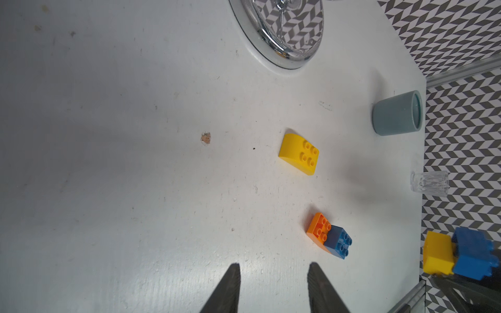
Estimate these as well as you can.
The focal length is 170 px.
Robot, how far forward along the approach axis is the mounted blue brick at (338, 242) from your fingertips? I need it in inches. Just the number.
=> 4.6
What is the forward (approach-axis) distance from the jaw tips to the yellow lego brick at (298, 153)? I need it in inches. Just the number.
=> 5.9
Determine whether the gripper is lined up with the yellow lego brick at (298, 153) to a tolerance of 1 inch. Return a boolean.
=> false
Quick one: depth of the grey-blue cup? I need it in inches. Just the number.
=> 14.1
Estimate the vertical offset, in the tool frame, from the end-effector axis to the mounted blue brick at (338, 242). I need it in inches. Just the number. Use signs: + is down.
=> 4.6
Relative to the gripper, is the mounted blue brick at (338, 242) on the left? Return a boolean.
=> false
